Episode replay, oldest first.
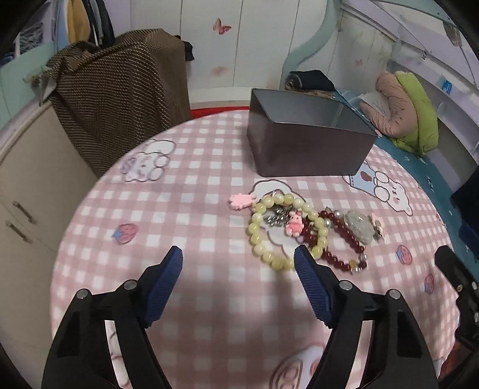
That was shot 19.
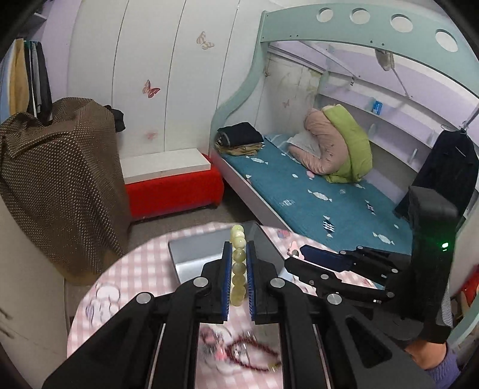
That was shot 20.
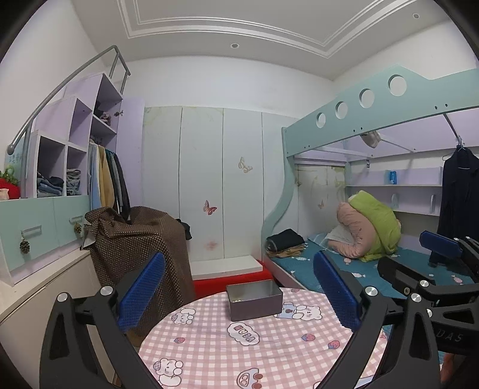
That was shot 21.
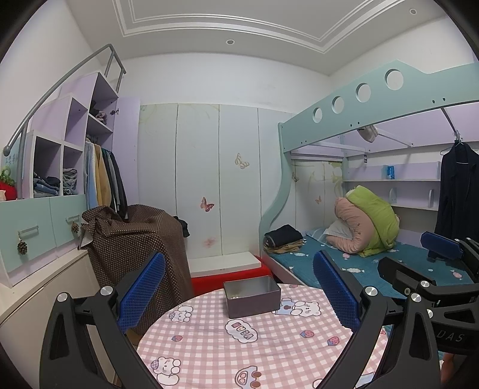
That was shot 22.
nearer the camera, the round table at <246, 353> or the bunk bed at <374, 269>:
the round table
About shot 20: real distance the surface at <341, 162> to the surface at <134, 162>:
1516 mm
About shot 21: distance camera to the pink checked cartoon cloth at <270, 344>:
324 mm
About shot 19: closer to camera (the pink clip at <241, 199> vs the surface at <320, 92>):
the pink clip at <241, 199>
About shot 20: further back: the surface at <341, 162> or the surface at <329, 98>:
the surface at <329, 98>
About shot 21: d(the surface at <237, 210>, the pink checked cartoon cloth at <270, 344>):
1474 mm
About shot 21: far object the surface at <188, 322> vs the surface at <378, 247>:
the surface at <378, 247>
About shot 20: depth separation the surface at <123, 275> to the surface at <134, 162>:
912 mm
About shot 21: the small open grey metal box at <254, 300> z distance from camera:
427 mm
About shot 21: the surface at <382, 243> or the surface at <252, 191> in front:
the surface at <382, 243>
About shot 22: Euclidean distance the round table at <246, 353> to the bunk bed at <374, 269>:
1203 mm
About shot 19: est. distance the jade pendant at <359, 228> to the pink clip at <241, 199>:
123 mm
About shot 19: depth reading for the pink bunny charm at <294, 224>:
162 mm
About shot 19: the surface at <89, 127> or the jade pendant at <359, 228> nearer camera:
the jade pendant at <359, 228>
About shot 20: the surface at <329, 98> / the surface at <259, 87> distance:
820 mm
